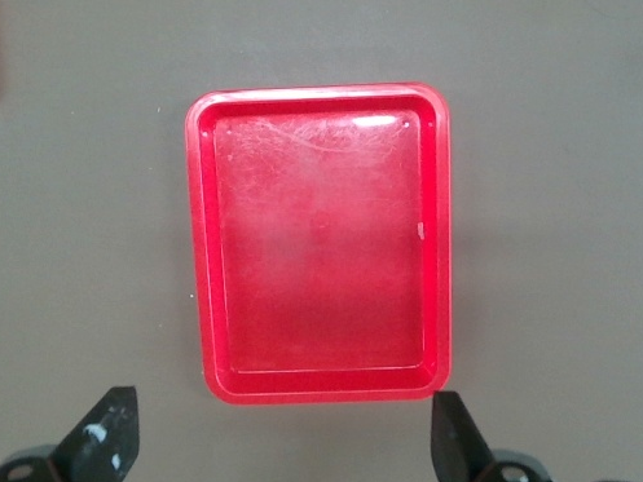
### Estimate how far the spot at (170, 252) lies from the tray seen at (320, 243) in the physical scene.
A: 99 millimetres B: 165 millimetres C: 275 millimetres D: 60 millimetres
B

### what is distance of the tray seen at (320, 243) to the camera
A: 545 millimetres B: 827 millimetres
A

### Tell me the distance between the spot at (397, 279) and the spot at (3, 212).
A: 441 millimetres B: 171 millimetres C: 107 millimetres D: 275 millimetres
A

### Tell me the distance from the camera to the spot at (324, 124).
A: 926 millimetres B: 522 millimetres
B

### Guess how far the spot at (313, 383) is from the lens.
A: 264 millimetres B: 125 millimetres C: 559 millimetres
C

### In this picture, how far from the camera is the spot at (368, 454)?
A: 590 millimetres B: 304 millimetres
A

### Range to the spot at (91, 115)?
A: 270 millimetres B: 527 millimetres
B

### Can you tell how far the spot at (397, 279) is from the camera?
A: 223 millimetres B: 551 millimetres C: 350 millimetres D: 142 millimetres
B

